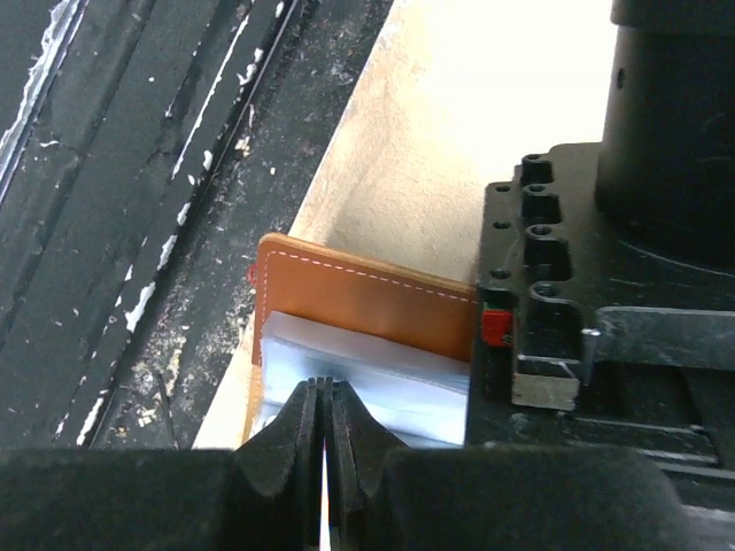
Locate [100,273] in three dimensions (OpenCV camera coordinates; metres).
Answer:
(-0.094, -0.001, 0.168)

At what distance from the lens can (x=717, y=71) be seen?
0.233 feet

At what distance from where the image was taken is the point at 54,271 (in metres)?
0.17

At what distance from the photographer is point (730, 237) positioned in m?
0.08

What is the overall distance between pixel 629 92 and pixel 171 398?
0.18 metres

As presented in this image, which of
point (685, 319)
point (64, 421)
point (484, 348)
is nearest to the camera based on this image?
point (685, 319)

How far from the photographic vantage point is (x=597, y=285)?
8.3 cm

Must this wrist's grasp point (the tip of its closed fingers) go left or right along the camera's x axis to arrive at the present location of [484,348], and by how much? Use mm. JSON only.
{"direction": "right", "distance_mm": 35}

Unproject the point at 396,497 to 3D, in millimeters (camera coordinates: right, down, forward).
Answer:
(2, 15, 33)

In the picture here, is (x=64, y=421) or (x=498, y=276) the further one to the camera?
(x=64, y=421)

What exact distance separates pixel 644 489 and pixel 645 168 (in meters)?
0.07

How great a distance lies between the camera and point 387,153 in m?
0.18

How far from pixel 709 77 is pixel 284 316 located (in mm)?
101

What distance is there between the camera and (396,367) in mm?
128

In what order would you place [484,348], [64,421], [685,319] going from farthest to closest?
[64,421]
[484,348]
[685,319]

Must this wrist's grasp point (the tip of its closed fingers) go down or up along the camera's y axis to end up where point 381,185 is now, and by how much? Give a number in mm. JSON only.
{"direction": "up", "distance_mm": 60}

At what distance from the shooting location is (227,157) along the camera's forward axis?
0.621 feet

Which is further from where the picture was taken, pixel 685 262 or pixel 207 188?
pixel 207 188

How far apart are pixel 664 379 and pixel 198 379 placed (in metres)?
0.16

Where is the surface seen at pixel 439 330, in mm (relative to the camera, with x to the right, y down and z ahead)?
(18, 14, 129)

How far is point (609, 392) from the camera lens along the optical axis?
0.09m

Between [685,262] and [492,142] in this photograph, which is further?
[492,142]

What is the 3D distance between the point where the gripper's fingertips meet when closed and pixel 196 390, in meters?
0.07

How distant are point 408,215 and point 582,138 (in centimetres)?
7.0

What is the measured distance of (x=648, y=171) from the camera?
85mm

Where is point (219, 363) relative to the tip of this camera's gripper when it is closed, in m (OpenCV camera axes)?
(-0.046, 0.006, 0.045)

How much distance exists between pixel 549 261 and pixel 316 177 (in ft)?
0.33
